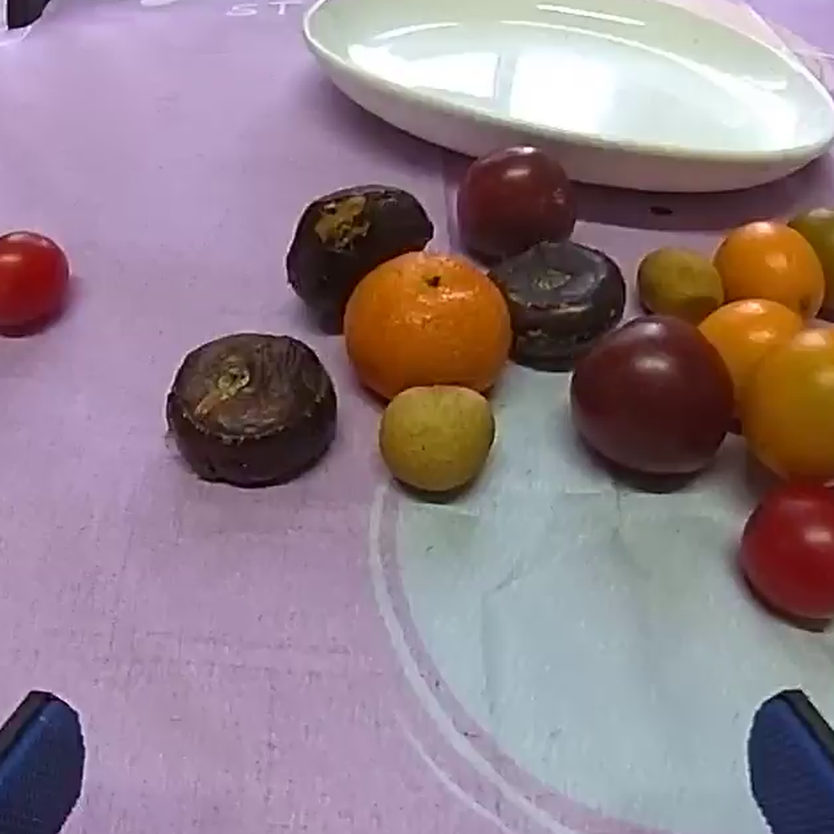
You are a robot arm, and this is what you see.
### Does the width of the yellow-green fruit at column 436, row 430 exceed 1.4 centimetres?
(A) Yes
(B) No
(A) Yes

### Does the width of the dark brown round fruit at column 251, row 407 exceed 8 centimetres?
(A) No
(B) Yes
(A) No

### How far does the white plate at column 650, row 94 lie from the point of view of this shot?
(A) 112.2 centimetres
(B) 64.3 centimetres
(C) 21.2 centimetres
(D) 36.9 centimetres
(D) 36.9 centimetres

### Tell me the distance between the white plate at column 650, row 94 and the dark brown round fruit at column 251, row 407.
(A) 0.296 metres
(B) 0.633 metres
(A) 0.296 metres

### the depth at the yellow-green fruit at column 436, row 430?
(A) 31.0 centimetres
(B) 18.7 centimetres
(B) 18.7 centimetres

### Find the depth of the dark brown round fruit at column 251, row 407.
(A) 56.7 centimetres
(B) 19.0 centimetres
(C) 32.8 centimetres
(B) 19.0 centimetres

